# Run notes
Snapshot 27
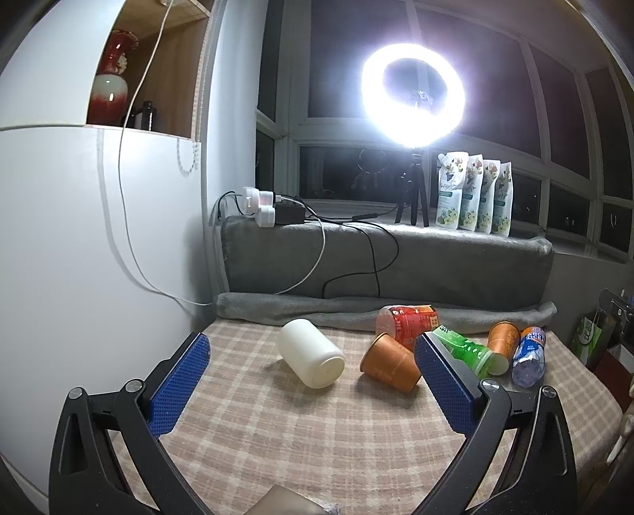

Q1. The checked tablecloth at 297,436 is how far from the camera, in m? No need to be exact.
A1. 0.23 m

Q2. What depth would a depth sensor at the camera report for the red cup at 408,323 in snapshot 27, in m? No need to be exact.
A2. 0.36 m

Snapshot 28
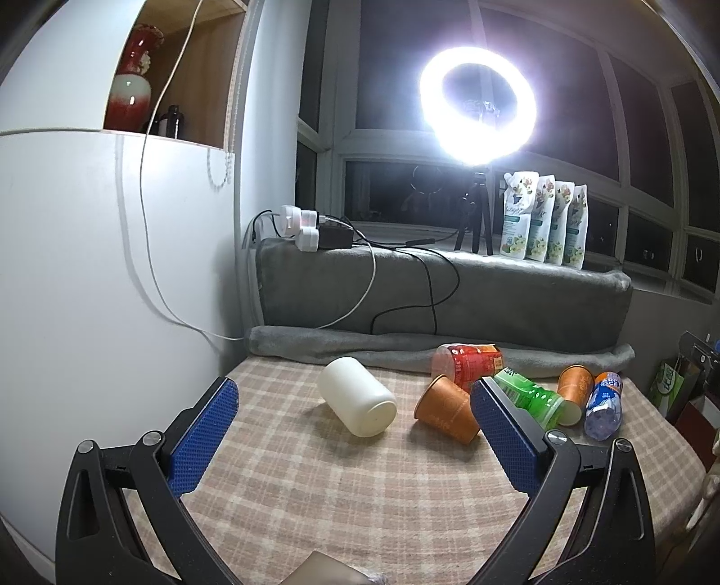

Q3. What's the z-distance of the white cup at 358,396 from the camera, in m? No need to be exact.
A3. 0.31 m

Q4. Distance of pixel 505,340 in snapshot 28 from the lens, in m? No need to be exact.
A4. 0.47 m

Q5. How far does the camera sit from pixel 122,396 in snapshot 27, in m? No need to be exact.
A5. 0.05 m

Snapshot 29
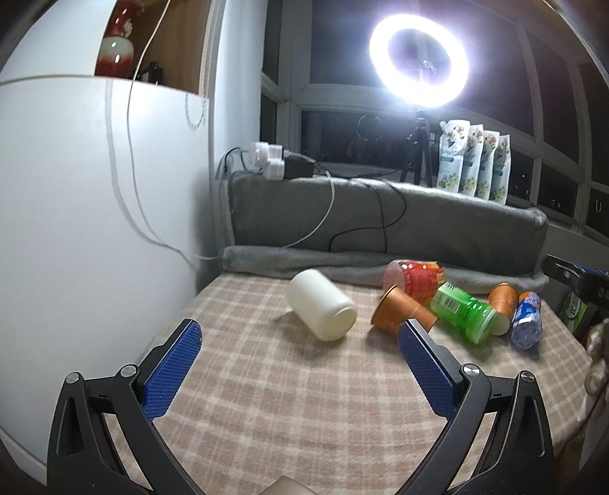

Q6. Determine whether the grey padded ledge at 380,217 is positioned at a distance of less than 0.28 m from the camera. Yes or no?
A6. no

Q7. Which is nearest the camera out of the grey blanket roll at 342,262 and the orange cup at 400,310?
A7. the orange cup

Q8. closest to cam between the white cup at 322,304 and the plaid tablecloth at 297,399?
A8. the plaid tablecloth

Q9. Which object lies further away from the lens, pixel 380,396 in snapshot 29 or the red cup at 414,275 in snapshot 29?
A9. the red cup at 414,275 in snapshot 29

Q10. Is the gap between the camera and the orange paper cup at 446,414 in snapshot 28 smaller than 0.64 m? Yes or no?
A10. yes

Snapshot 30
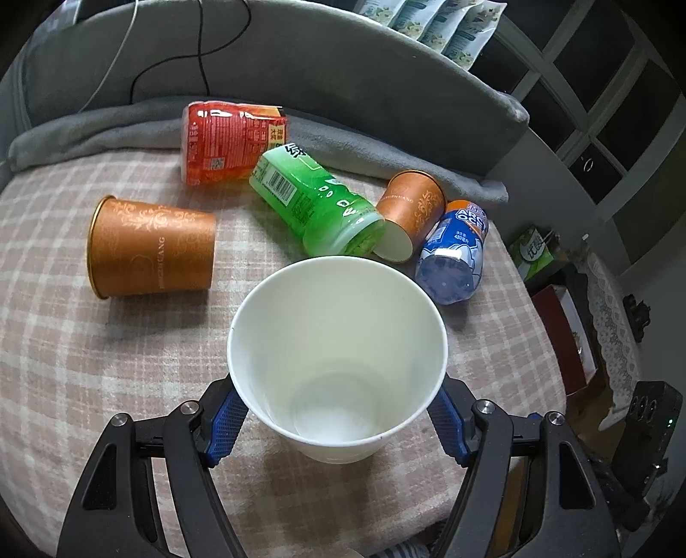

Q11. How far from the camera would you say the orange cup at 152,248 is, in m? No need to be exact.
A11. 0.12 m

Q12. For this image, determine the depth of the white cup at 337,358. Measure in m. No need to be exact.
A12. 0.14 m

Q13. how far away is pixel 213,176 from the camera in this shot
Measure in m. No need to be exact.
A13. 0.20 m

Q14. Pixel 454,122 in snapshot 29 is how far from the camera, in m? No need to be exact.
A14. 0.48 m

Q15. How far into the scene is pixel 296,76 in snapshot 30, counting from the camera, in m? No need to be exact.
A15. 0.24 m

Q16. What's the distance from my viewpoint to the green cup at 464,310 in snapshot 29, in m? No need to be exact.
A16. 0.29 m

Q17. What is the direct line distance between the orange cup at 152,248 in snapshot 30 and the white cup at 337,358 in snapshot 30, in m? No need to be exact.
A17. 0.12 m

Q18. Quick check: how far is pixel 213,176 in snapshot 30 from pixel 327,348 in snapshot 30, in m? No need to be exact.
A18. 0.18 m

